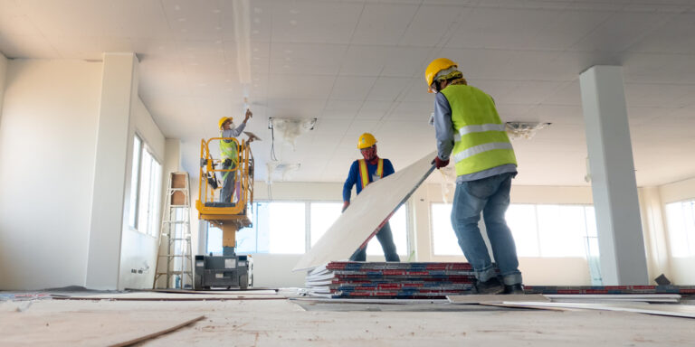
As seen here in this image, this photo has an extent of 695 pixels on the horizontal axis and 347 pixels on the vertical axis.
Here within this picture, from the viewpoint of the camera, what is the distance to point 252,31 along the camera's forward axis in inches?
244

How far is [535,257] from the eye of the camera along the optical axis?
52.6 ft

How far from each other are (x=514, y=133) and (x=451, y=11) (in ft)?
16.2

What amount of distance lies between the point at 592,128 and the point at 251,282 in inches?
246

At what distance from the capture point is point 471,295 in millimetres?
2850

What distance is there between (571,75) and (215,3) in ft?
16.8

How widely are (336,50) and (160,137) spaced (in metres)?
5.48

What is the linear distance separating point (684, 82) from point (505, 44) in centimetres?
338

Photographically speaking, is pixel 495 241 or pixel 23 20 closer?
pixel 495 241

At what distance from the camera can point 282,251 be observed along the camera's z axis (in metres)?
15.3

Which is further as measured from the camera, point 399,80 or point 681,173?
point 681,173

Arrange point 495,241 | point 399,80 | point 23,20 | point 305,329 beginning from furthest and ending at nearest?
point 399,80 → point 23,20 → point 495,241 → point 305,329

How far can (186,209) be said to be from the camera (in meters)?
10.2

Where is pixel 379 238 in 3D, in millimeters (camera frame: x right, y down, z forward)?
(301, 606, 4918)

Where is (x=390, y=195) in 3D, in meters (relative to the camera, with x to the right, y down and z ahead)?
(0.32, 0.17, 3.95)

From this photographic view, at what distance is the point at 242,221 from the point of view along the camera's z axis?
8.11m

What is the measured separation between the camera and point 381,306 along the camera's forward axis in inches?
101

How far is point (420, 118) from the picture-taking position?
383 inches

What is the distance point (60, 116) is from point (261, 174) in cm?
794

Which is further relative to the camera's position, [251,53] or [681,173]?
[681,173]

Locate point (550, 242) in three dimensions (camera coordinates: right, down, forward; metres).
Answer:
(6.30, 2.15, 16.28)

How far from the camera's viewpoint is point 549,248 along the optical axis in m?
16.2

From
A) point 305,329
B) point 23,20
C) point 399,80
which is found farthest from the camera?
point 399,80
